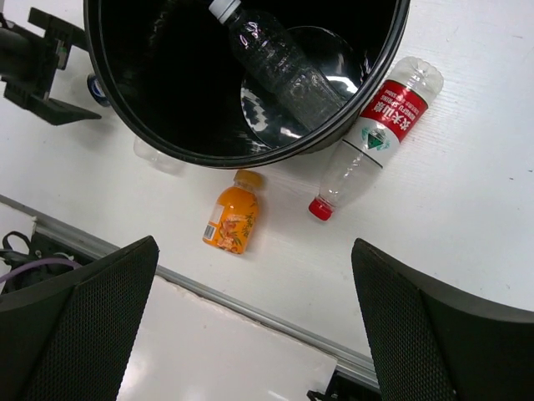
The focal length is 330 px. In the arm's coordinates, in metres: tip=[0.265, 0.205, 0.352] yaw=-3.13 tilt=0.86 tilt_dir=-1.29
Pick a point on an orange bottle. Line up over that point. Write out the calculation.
Orange bottle: pixel (229, 230)
Where the gripper would land: (329, 204)
Gap right in the image ~ -0.130 m
Gap up in the image ~ -0.037 m
Image right, in the arm's axes = (cos(yaw), sin(yaw)) = (cos(-3.13), sin(-3.13)) = (-1.000, -0.012)
Image up, in the arm's axes = (-sin(yaw), cos(yaw)) = (0.012, -1.000)
Move = gap right * image right + gap up * image up = -0.130 * (-1.000, -0.012) + (-0.037) * (0.012, -1.000) = (0.130, 0.039) m
New position = tip + move = (0.265, 0.205) + (0.130, 0.039) = (0.395, 0.244) m
Length of the move = sqrt(0.130**2 + 0.039**2) = 0.136 m
Lined up before the move (within 0.02 m)? 0.136 >= 0.02, so no
